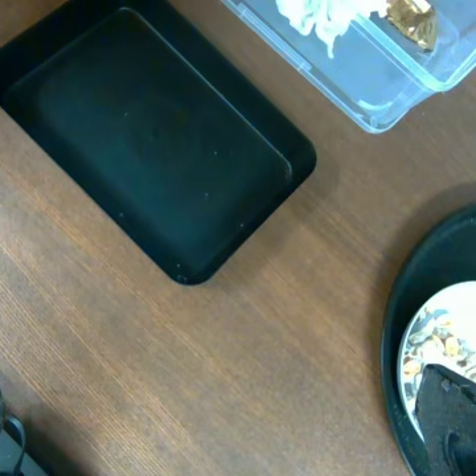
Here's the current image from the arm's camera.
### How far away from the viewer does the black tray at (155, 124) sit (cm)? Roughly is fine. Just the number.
42

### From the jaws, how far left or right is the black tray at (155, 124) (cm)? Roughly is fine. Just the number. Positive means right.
-6

